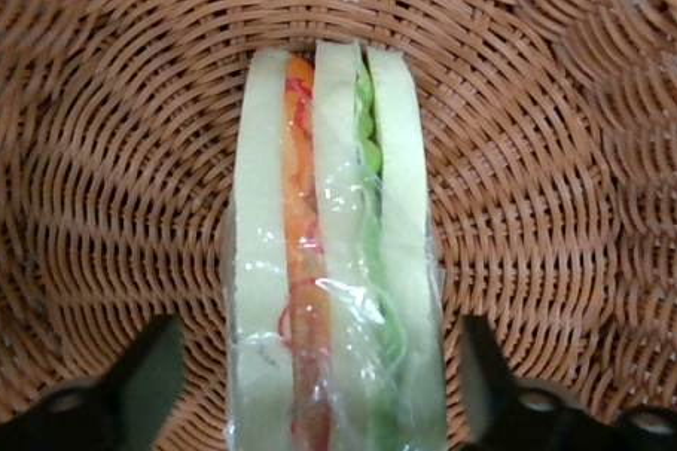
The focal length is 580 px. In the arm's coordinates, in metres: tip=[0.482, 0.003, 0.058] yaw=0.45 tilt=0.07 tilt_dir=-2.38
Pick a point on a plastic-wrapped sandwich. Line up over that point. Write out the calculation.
Plastic-wrapped sandwich: at (335, 276)
Going straight down, the gripper lands at: (324, 333)
Error right in the picture ≈ 0.006 m
Error up in the picture ≈ 0.027 m
Picture right, in the arm's axes = (cos(yaw), sin(yaw)) = (cos(0.45), sin(0.45)) = (0.900, 0.435)
Picture up, in the arm's axes = (-sin(yaw), cos(yaw)) = (-0.435, 0.900)
Move = error right · picture right + error up · picture up = 0.006 · (0.900, 0.435) + 0.027 · (-0.435, 0.900) = (-0.006, 0.027) m
Target = tip + move = (0.482, 0.003) + (-0.006, 0.027) = (0.476, 0.030) m
Length of the move = √((-0.006)² + 0.027²) = 0.028 m
Lined up already (within 0.02 m)? 0.028 ≥ 0.02, so no
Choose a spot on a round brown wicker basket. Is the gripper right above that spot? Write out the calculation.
Round brown wicker basket: at (558, 84)
Going straight down, the gripper lands at: (324, 333)
Error right in the picture ≈ 0.072 m
Error up in the picture ≈ 0.067 m
Picture right, in the arm's axes = (cos(yaw), sin(yaw)) = (cos(0.45), sin(0.45)) = (0.900, 0.435)
Picture up, in the arm's axes = (-sin(yaw), cos(yaw)) = (-0.435, 0.900)
Move = error right · picture right + error up · picture up = 0.072 · (0.900, 0.435) + 0.067 · (-0.435, 0.900) = (0.036, 0.092) m
Target = tip + move = (0.482, 0.003) + (0.036, 0.092) = (0.518, 0.095) m
Length of the move = √(0.036² + 0.092²) = 0.099 m
Lined up (within 0.02 m)? 0.099 ≥ 0.02, so no
